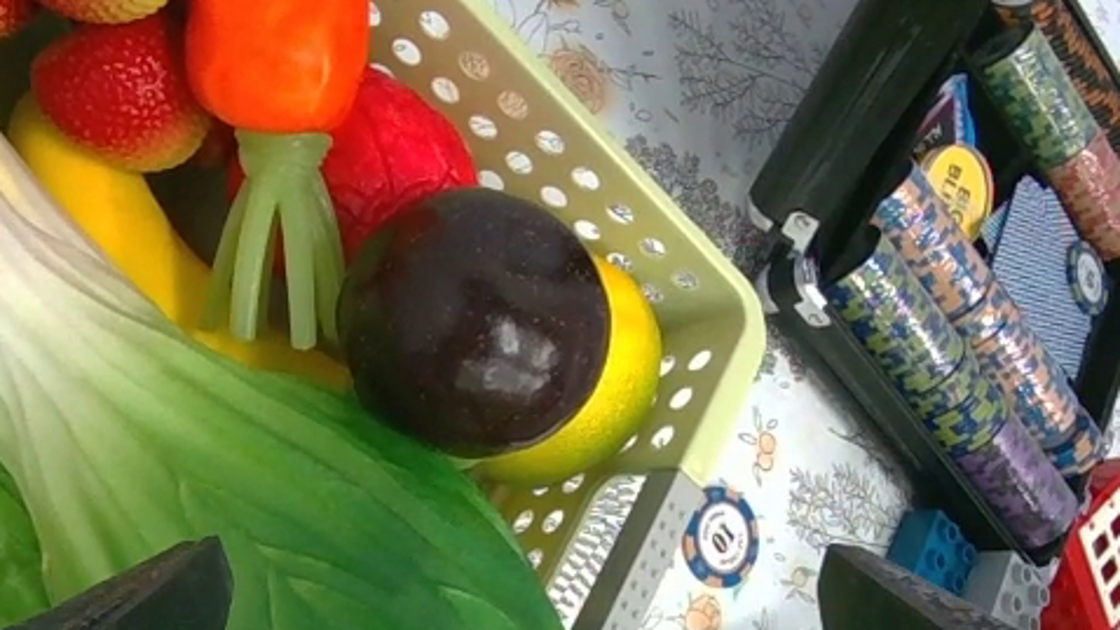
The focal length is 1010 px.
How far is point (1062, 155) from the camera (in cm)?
52.0
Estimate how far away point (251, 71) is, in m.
0.22
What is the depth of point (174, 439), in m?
0.20
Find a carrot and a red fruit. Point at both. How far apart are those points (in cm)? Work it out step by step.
Carrot: pixel (277, 29), depth ≈ 21.8 cm
Red fruit: pixel (111, 87), depth ≈ 22.7 cm
Difference across the image ≈ 4.1 cm
Depth difference = 22.7 − 21.8 = 0.9 cm
Distance = √(difference across the image² + depth difference²) = √(4.1² + 0.9²) = 4.2 cm
